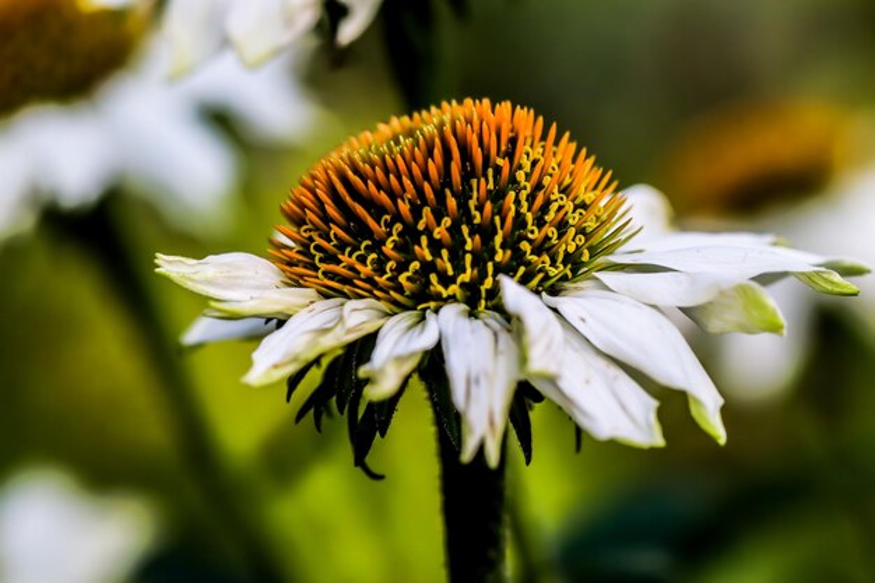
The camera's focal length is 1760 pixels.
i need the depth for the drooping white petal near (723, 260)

18.4 cm.

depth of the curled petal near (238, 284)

18.1 cm.

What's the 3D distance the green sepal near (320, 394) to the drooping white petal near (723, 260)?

4.5 cm.

